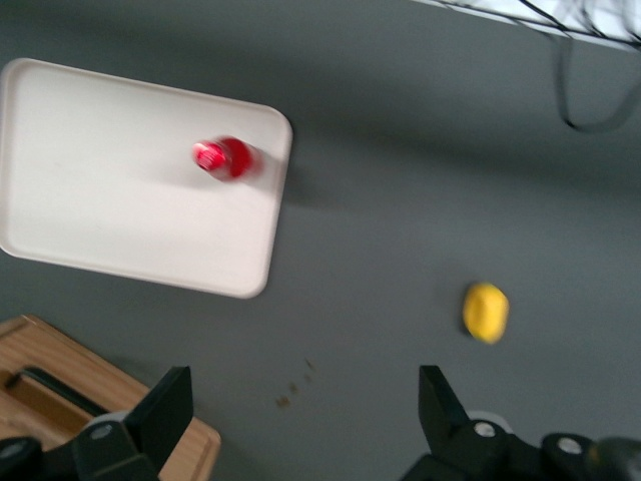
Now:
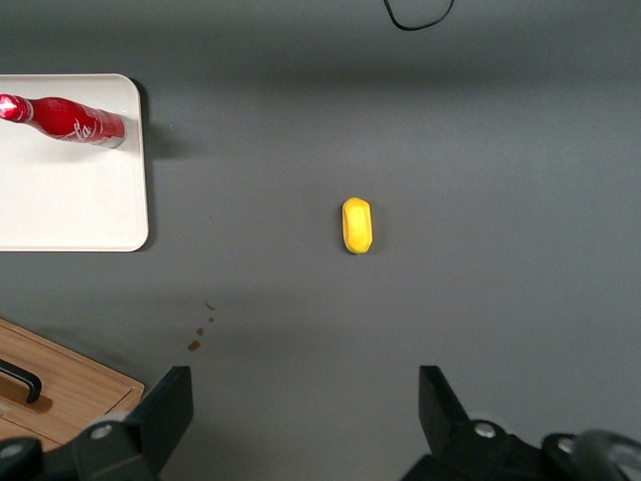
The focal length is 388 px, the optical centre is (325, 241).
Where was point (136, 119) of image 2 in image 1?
[279, 159]
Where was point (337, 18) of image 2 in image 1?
[510, 102]
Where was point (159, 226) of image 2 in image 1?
[275, 274]
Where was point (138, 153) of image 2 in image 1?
[273, 195]
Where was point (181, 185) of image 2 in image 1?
[310, 237]
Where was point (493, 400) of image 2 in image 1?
out of view
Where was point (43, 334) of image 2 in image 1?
[118, 364]
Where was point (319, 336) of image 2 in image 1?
[414, 411]
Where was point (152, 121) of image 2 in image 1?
[295, 164]
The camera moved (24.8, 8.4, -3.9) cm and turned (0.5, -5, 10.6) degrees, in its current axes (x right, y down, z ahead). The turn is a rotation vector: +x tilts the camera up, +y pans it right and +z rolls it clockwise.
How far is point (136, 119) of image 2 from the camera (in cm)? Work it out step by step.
In image 1: (279, 159)
Lens distortion: small
Corrected for the turn = (279, 159) rotated by (-0.5, 5, -10.6) degrees = (299, 170)
Parallax in x = 299 - 136 = 163 px
Pixels from centre = 299 - 325 = -26 px
Depth = (focal length * move right - pixels from centre * move ahead) / parallax = (388 * 24.8 - (-26) * (-3.9)) / 163 = (9622.4 - 101.4) / 163 = 9521 / 163 = 58.4 cm
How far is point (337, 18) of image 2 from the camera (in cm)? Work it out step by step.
In image 1: (510, 102)
Lens distortion: small
Corrected for the turn = (510, 102) rotated by (-0.5, 5, -10.6) degrees = (522, 64)
Parallax in x = 522 - 337 = 185 px
Pixels from centre = 522 - 325 = 197 px
Depth = (focal length * move right - pixels from centre * move ahead) / parallax = (388 * 24.8 - 197 * (-3.9)) / 185 = (9622.4 - (-768.3)) / 185 = 10390.7 / 185 = 56.2 cm
